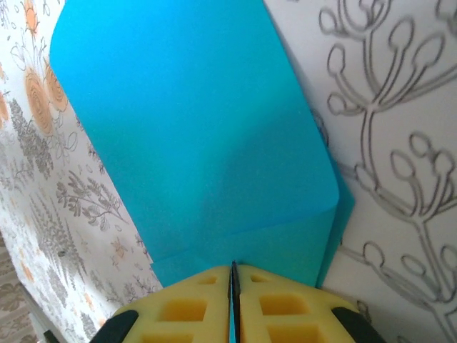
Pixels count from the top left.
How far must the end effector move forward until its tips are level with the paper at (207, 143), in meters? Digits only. 0.011
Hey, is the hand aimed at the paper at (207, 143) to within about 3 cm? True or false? False.
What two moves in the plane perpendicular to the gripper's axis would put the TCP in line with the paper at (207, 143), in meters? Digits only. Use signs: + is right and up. [-0.008, 0.043]
